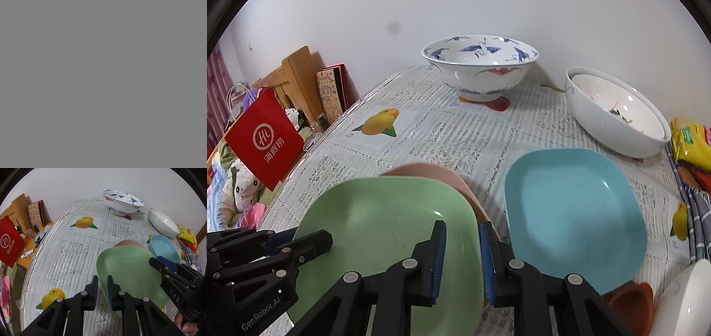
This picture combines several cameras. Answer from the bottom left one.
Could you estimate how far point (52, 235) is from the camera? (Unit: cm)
19.6 cm or so.

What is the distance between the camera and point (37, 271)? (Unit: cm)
The depth is 14.1 cm.

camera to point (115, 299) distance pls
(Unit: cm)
Point (115, 299) sits about 7.0 cm away.

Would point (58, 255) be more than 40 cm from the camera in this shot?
No.

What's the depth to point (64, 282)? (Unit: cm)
14.4 cm from the camera.

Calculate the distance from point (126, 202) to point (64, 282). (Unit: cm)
My estimate is 27.1 cm.

